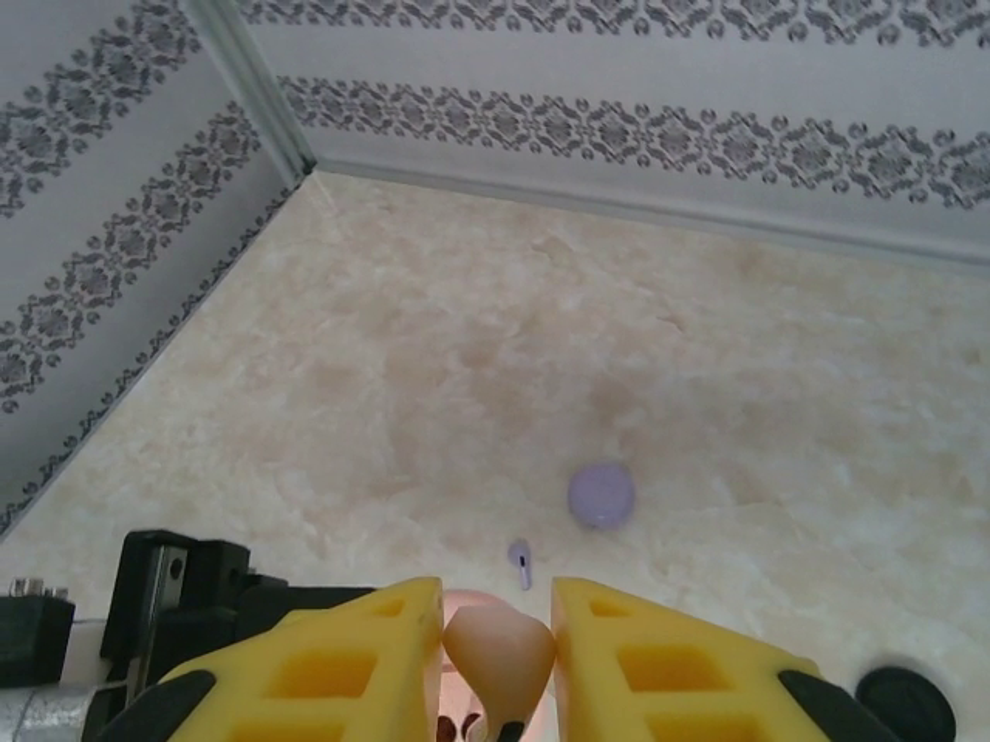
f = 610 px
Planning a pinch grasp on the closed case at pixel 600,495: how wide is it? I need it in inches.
roughly 1.9 in
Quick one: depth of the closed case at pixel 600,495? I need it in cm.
roughly 45.0 cm
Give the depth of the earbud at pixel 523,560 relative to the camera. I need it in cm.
roughly 44.7 cm
